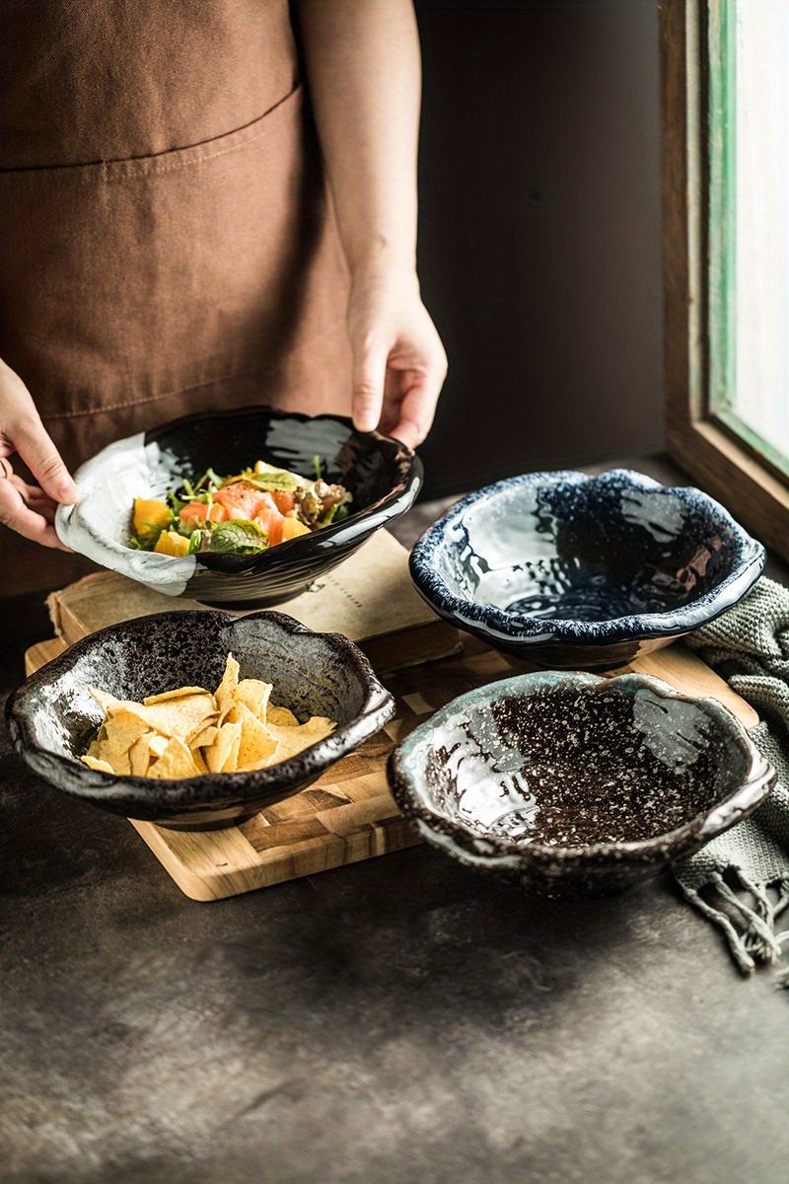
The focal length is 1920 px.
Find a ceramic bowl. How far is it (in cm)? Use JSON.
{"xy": [201, 663], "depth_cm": 110.5}
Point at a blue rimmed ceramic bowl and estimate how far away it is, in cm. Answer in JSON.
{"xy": [576, 780], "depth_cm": 104.7}
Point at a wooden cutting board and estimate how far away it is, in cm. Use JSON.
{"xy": [357, 779], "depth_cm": 108.0}
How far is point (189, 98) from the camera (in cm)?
130.6
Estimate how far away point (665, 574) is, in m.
1.229
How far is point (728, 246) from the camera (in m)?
1.376
